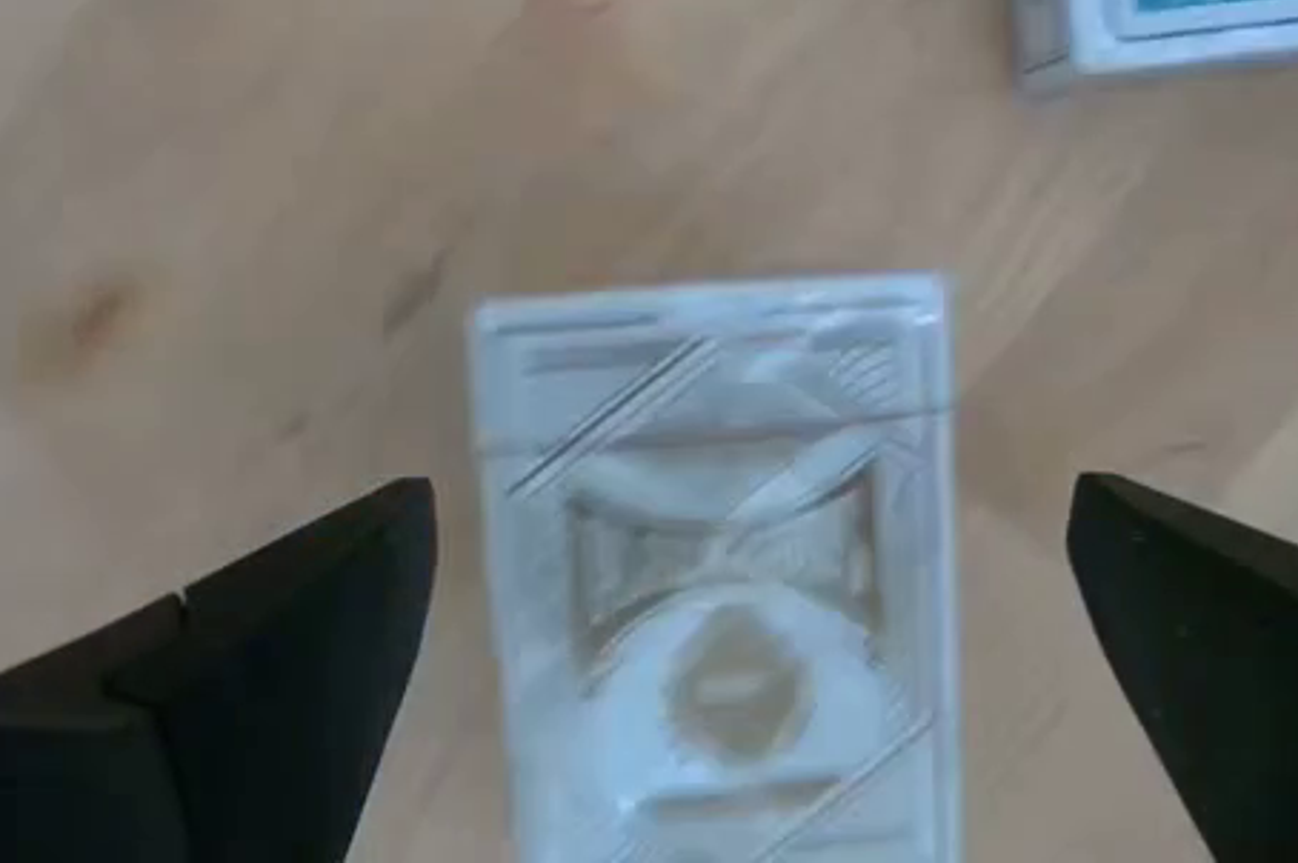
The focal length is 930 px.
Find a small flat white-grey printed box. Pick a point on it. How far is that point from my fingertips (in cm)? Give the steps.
Where the fingertips would meet: pixel (752, 511), depth: about 10.9 cm
Small flat white-grey printed box: pixel (716, 561), depth: about 13.1 cm
Ahead = object depth - fingertip depth = 13.1 - 10.9 = 2.2 cm
Right of the fingertips: about -0.3 cm
Down from the fingertips: about 1.1 cm
Distance = sqrt(ahead^2 + right^2 + down^2) = sqrt(2.2^2 + (-0.3)^2 + 1.1^2) = 2.5 cm
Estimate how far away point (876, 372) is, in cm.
13.2
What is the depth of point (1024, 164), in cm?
14.9
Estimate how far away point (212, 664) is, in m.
0.063
